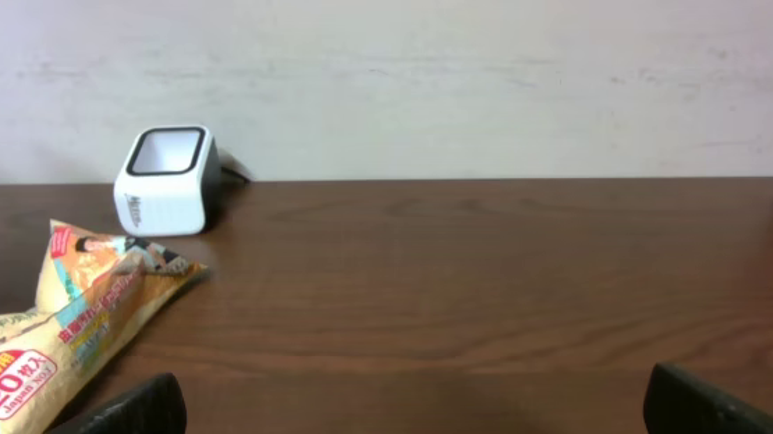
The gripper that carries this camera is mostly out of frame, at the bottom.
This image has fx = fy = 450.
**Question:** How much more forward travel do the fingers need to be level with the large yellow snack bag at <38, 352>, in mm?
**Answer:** 141 millimetres

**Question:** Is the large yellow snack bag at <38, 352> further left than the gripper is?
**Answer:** yes

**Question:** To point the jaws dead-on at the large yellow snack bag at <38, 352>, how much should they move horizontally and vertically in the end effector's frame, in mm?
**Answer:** 219 millimetres left and 95 millimetres down

